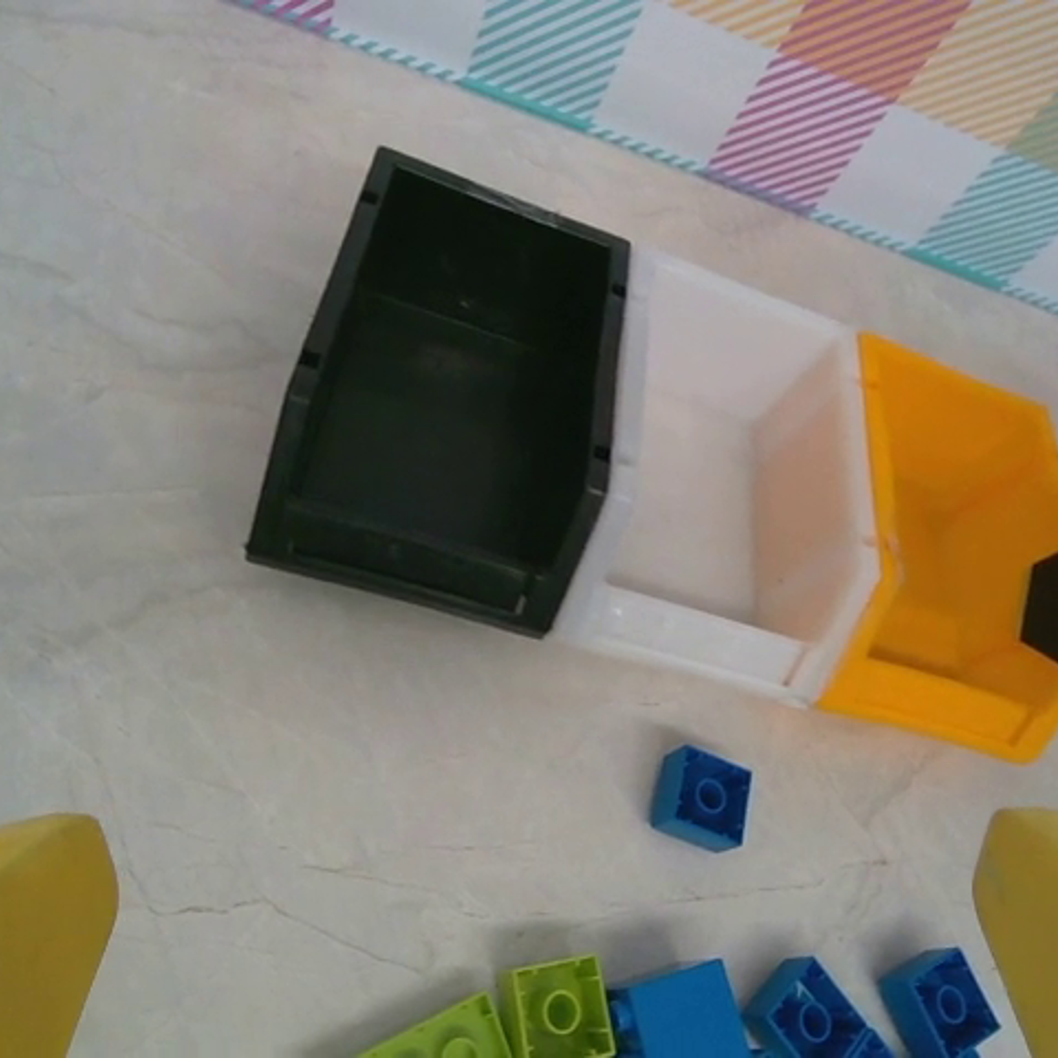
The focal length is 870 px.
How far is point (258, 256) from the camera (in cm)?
41.8
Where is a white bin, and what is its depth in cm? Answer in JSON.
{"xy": [732, 563], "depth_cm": 43.0}
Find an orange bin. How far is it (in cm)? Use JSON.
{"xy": [973, 497], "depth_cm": 47.6}
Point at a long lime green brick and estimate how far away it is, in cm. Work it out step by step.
Location: (556, 1001)
Opposite edges: (505, 1023), (607, 1004)
Size in pixels = √((607 - 505)² + (1023 - 1004)²) = 104 px
True size ≈ 3.5 cm
Distance = focal length × true size / size in pixels = 870 × 3.5 / 104 = 29.3 cm
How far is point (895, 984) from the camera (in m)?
0.343
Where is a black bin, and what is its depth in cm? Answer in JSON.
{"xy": [444, 450], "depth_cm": 39.0}
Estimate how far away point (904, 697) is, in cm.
37.4
